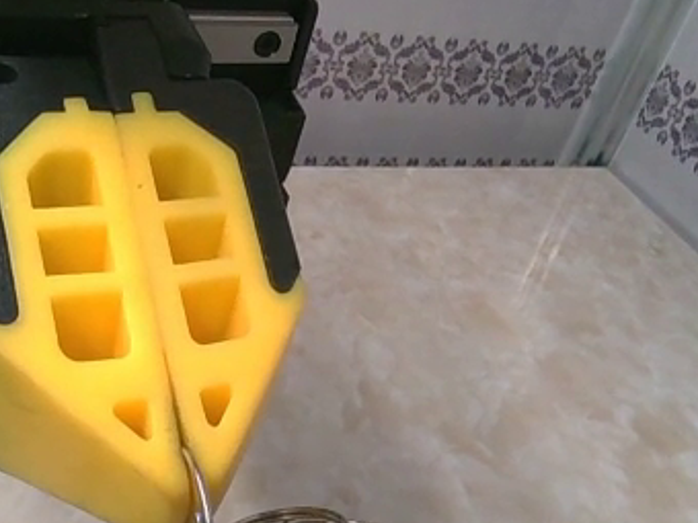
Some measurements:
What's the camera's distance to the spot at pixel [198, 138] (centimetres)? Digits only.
13.3
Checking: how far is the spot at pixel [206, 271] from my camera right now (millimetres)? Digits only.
122
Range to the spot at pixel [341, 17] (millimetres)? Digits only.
766
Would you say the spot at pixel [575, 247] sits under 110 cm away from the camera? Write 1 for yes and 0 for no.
1
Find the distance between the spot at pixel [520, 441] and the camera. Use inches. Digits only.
21.1
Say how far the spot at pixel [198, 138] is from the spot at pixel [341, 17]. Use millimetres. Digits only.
665
